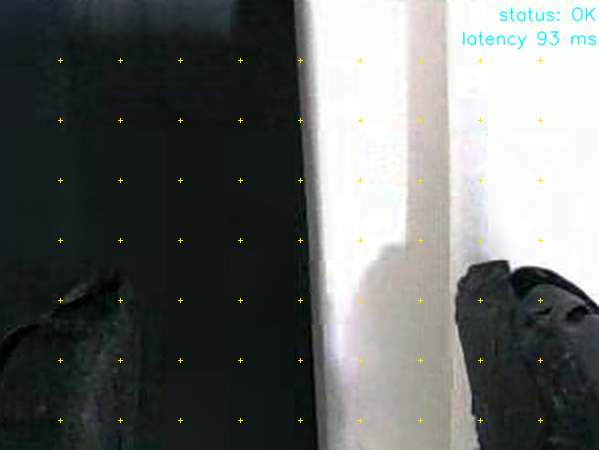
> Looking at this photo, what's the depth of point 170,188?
0.135 meters
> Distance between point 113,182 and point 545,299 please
0.075 meters
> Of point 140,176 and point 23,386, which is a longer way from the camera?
point 140,176
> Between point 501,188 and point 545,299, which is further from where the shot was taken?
point 501,188
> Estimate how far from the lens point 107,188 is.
0.134 meters
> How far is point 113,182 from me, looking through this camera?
0.134 meters
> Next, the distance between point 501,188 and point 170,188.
0.054 meters
